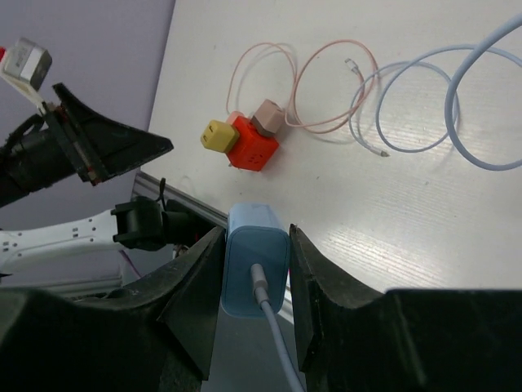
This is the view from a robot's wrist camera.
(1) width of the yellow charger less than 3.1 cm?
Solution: no
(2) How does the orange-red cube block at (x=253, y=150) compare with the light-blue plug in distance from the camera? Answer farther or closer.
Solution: farther
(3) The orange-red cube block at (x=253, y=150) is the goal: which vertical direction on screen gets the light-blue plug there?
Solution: up
